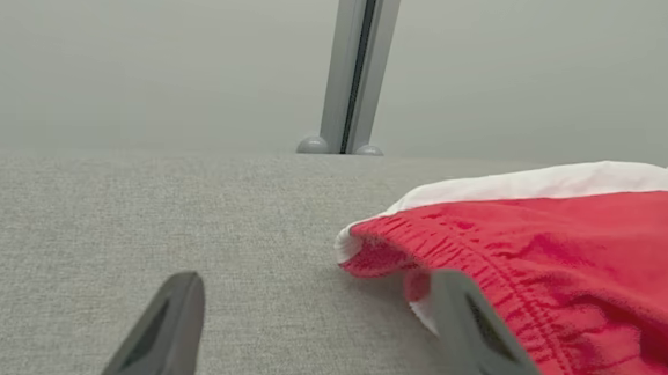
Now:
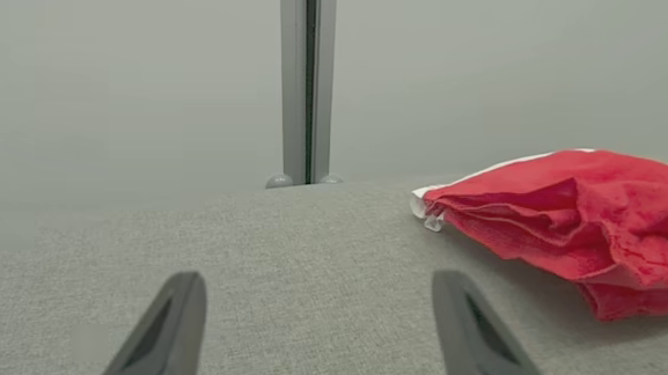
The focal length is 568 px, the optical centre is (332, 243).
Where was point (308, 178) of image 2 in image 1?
[345, 145]
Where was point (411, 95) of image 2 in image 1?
[473, 69]
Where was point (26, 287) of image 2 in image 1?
[32, 245]
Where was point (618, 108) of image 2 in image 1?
out of view
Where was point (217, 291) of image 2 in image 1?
[275, 282]
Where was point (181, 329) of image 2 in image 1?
on the gripper
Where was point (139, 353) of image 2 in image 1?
on the gripper
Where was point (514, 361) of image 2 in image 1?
on the gripper
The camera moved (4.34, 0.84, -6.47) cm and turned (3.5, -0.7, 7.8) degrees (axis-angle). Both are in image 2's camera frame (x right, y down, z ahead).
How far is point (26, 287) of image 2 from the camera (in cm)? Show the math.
In image 1: (32, 245)
Lens distortion: small
With the camera's turn undone = (32, 245) rotated by (-3.5, 0.7, -7.8) degrees = (45, 320)
Disparity in y = 320 - 287 = 33 px
Pixels from centre = 320 - 243 = 77 px
Depth = (focal length * move down - pixels from centre * move ahead) / disparity = (568 * 0.84 - 77 * (-6.47)) / 33 = (477.12 - (-498.19)) / 33 = 975.31 / 33 = 29.6 cm
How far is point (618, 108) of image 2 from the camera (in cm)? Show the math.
In image 1: out of view, so can't triangulate
Depth: about 81.8 cm
